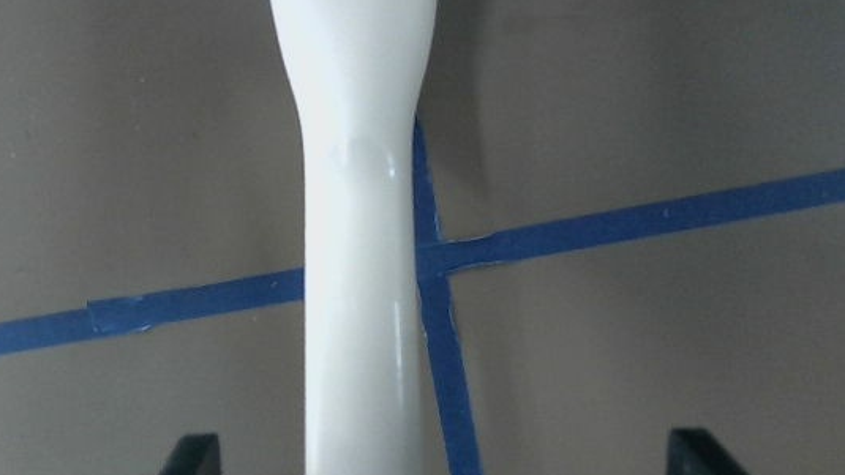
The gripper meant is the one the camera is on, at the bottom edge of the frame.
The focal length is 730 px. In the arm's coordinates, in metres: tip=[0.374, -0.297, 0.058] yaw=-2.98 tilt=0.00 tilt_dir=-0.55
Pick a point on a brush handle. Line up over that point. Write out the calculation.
Brush handle: at (353, 201)
Where the gripper would land: (427, 361)
Offset right in the picture ≈ -0.018 m
Offset up in the picture ≈ 0.056 m
Picture right, in the arm's axes = (cos(yaw), sin(yaw)) = (cos(-2.98), sin(-2.98)) = (-0.987, -0.161)
Picture up, in the arm's axes = (-sin(yaw), cos(yaw)) = (0.161, -0.987)
Move = offset right × picture right + offset up × picture up = -0.018 × (-0.987, -0.161) + 0.056 × (0.161, -0.987) = (0.027, -0.052) m
Goal = tip + move = (0.374, -0.297) + (0.027, -0.052) = (0.401, -0.349) m
Length of the move = √(0.027² + (-0.052)²) = 0.059 m
Already lined up (within 0.02 m)? 0.059 ≥ 0.02, so no
